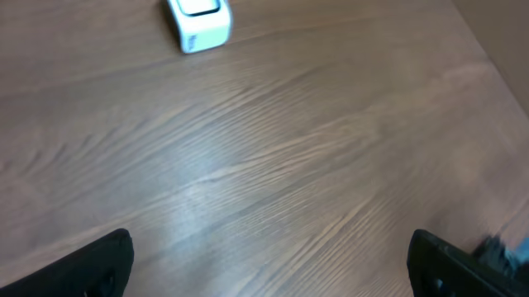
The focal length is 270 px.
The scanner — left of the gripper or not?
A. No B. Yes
B
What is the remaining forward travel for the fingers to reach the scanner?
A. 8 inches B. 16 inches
B
